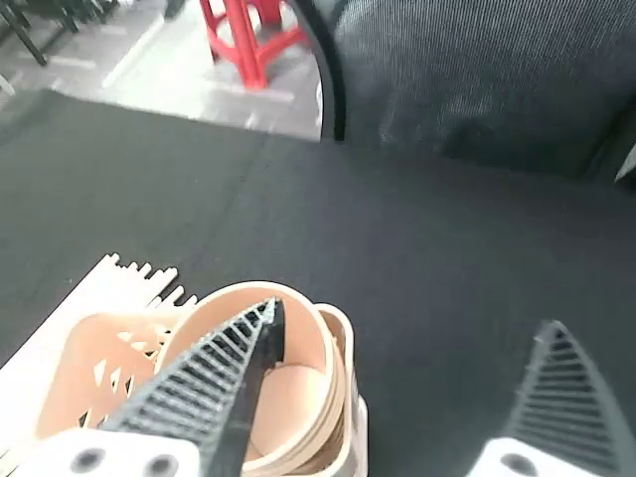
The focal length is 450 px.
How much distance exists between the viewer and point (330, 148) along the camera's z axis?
18.66 inches

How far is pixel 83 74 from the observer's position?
1841 millimetres

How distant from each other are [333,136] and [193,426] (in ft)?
1.466

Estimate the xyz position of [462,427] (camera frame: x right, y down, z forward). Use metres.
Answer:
(0.106, 0.138, 0.320)

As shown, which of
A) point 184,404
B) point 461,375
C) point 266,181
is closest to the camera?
point 184,404

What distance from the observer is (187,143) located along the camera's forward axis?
526 mm

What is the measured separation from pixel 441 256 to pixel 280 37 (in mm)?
1413

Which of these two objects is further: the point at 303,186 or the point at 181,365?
the point at 303,186

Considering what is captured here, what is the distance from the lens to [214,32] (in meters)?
1.624

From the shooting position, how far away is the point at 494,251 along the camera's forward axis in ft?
1.236

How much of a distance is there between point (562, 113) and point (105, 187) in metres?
0.481

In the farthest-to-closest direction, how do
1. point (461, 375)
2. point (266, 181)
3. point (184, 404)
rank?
1. point (266, 181)
2. point (461, 375)
3. point (184, 404)

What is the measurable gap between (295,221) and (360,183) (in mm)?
74

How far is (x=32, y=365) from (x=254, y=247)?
236 millimetres

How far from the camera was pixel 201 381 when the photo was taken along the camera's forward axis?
9.8 cm

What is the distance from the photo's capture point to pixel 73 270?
473 mm

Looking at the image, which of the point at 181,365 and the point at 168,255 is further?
the point at 168,255

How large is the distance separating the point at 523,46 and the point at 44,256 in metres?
0.513

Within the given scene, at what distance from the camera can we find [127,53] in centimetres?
183.9

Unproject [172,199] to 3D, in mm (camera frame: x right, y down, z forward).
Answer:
(-152, -35, 490)

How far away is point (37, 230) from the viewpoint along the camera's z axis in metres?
0.513

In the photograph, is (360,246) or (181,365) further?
(360,246)

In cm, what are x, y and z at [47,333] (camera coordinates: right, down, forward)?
(-25.8, 9.9, 44.0)
